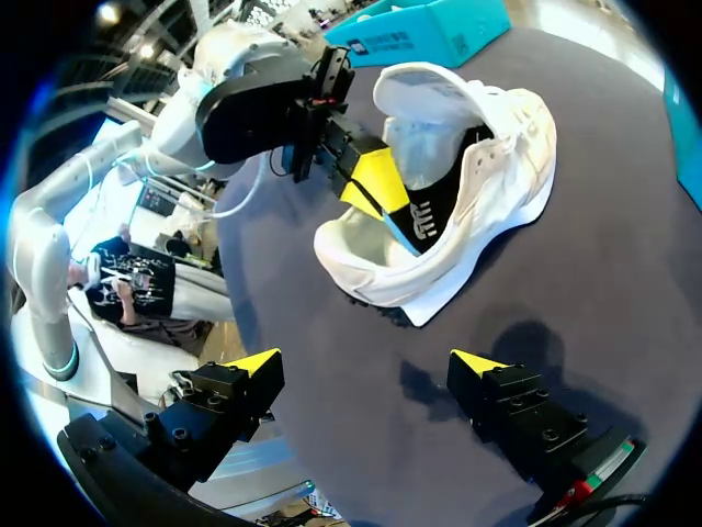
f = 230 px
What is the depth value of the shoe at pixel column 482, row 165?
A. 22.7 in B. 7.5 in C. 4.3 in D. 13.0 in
C
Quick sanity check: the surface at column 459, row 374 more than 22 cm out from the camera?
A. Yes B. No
B
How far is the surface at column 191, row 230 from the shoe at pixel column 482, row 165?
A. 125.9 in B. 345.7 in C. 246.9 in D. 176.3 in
D
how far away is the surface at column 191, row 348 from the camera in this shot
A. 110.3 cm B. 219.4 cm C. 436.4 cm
B
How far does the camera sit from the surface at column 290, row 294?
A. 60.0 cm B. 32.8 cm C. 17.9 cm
B
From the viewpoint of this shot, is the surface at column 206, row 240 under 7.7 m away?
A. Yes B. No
A
